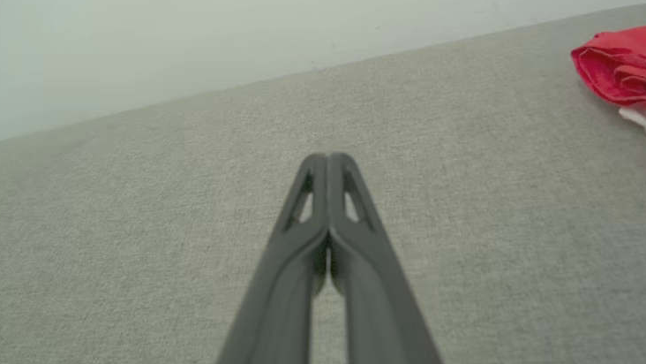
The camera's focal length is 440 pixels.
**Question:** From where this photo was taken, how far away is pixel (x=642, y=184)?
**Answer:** 23 cm.

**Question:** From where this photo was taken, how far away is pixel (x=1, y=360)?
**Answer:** 25 cm.

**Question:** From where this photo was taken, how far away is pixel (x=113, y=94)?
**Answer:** 71 cm.

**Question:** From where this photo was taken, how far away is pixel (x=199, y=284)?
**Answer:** 25 cm.

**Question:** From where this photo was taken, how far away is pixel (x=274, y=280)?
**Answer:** 7 cm.

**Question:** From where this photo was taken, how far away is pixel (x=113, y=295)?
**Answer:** 26 cm.

